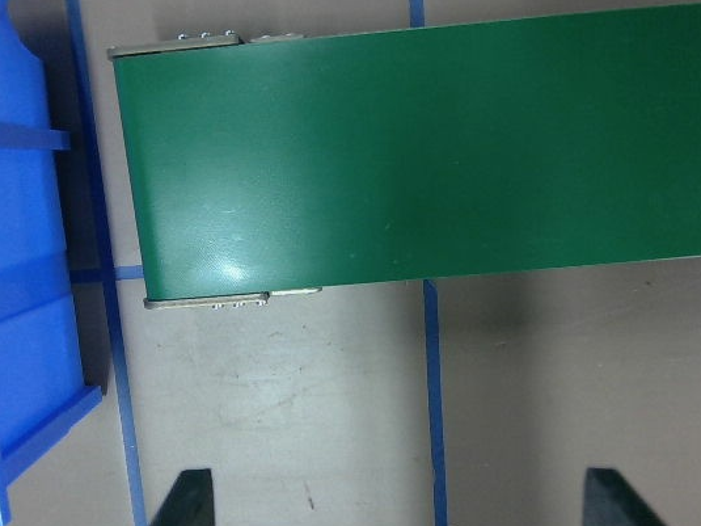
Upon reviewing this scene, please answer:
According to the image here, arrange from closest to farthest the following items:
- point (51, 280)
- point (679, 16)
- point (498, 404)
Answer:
point (679, 16)
point (51, 280)
point (498, 404)

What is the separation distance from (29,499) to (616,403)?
1.536 feet

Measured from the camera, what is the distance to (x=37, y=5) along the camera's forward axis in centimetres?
42.9

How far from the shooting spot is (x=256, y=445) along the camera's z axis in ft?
1.56

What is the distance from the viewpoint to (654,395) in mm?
460

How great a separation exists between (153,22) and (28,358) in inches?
9.55

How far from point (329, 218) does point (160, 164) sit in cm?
10.9

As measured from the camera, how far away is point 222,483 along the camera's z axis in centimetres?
48.2

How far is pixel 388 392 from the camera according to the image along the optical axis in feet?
1.53

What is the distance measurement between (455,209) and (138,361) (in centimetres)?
26.9

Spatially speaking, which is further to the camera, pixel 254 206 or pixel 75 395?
pixel 75 395

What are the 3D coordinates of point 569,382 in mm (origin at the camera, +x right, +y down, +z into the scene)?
(166, 91, 460)

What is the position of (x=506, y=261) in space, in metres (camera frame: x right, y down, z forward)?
(0.096, -0.001, 0.375)

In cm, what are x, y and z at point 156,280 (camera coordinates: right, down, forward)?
(-12.3, 1.1, 38.6)

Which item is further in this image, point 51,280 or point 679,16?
point 51,280

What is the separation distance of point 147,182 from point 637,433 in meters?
0.40

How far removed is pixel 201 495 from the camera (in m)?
0.13

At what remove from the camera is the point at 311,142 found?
1.215ft

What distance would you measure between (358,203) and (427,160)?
0.163 ft

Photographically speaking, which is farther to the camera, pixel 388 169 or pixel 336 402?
pixel 336 402

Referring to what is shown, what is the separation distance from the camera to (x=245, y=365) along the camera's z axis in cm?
46.6

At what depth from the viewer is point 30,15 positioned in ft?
1.41

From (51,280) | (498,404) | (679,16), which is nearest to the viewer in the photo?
(679,16)
